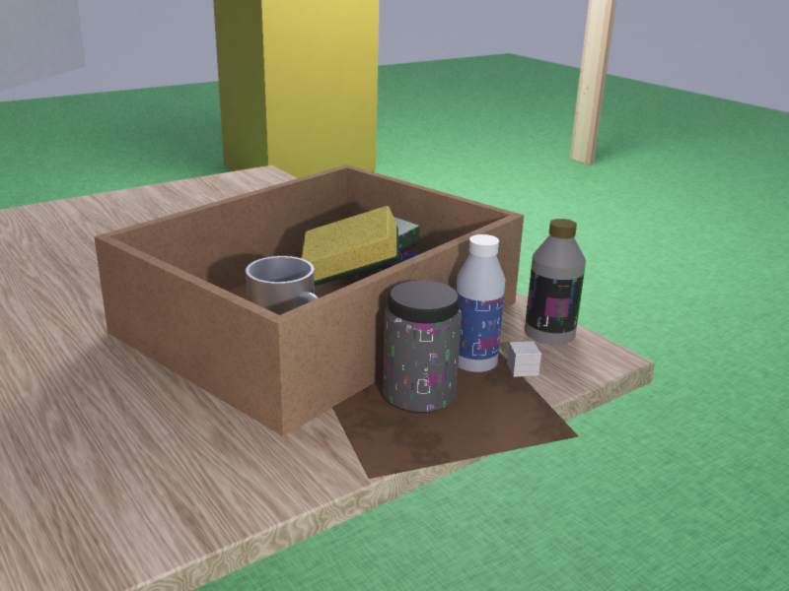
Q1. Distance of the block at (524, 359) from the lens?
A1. 86.6 cm

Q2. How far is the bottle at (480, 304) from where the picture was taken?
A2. 84.7 cm

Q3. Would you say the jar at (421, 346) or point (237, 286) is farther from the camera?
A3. point (237, 286)

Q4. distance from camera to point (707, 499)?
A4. 167.8 cm

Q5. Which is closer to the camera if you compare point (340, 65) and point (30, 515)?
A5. point (30, 515)

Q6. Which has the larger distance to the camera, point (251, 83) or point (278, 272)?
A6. point (251, 83)

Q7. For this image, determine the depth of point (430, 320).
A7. 75.9 cm

